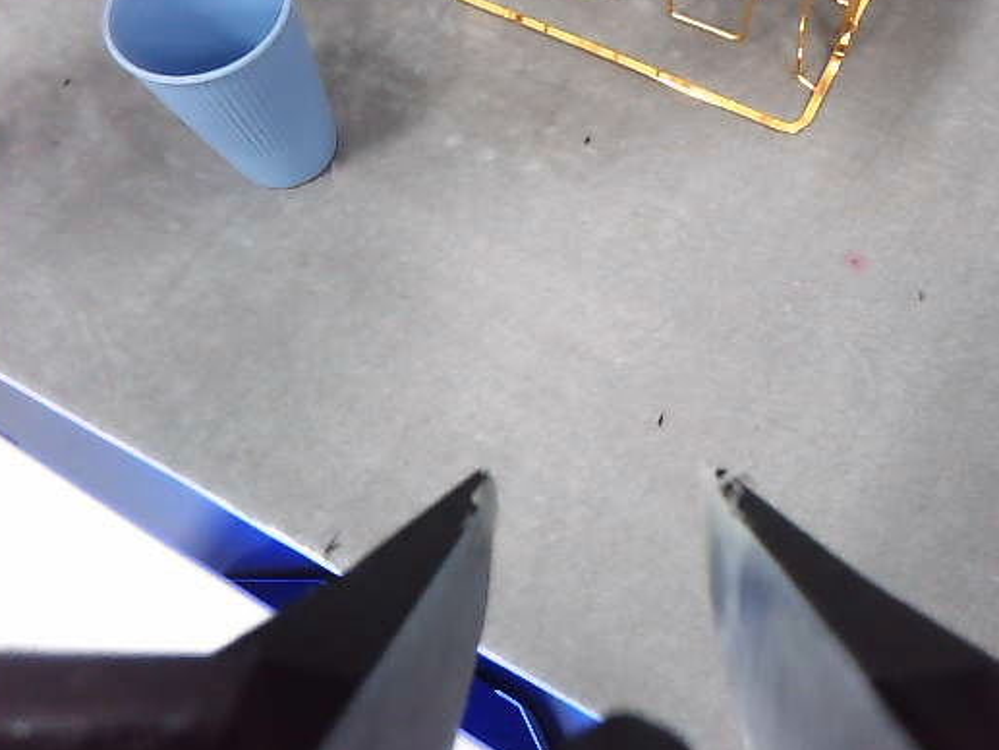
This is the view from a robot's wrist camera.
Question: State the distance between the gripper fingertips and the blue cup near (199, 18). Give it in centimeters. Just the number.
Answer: 39.5

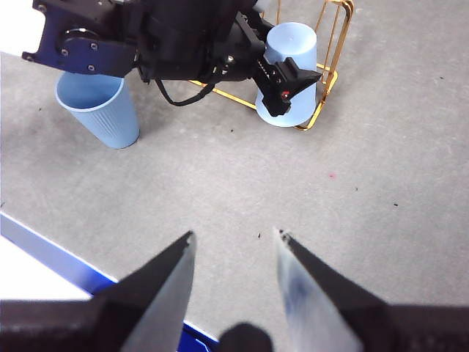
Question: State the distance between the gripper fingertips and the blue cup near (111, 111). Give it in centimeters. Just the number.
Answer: 31.9

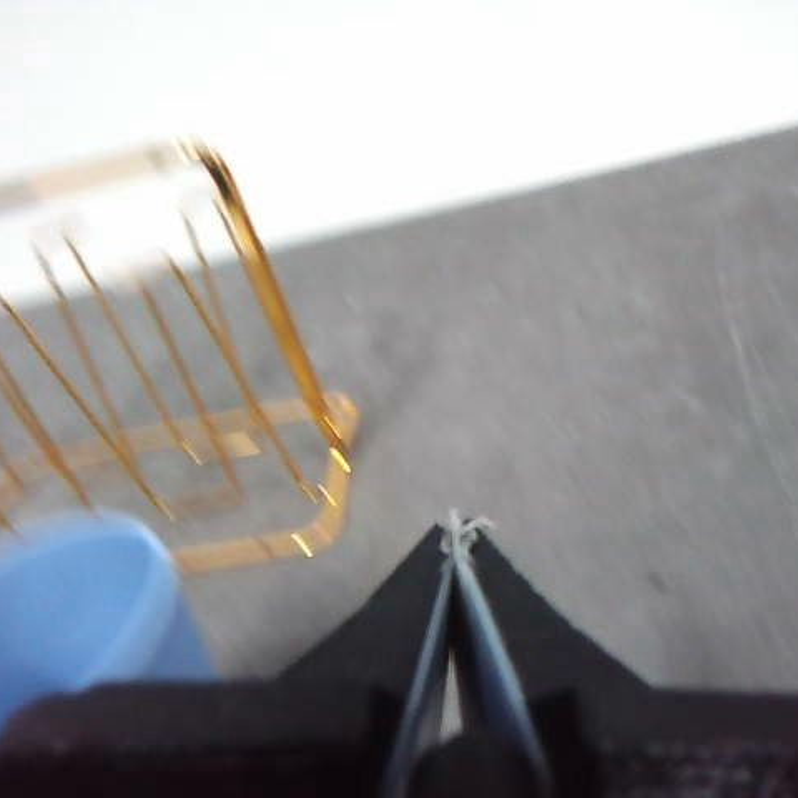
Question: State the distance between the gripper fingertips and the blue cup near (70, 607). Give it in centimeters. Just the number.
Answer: 16.2

